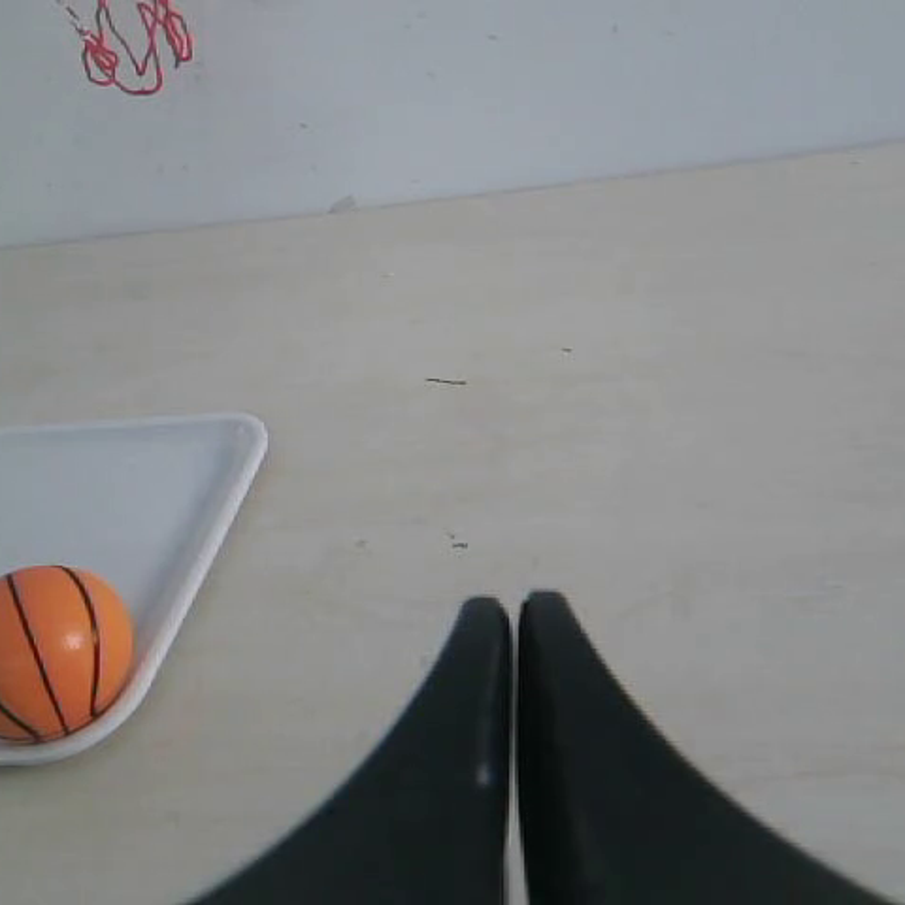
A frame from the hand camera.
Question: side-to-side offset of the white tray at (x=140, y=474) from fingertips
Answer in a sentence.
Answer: The lateral move that lines the hand up with the white tray at (x=140, y=474) is 177mm to the left.

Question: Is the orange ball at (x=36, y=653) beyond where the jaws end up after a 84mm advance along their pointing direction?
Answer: Yes.

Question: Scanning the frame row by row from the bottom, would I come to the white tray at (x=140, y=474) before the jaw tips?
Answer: No.

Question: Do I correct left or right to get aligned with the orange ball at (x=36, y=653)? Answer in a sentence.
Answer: The orange ball at (x=36, y=653) is positioned to the gripper's left.

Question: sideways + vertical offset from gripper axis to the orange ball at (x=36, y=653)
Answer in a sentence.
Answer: The alignment correction needed for the orange ball at (x=36, y=653) in the gripper's frame is 155mm to the left and 111mm down.

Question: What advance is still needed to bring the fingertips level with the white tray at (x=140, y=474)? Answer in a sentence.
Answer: Only counting the approach direction, the white tray at (x=140, y=474) is forward of the fingertip plane by 316mm.

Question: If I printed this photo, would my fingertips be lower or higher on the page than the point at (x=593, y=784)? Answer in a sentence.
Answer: In the photo, the fingertips appear higher than the point at (x=593, y=784).

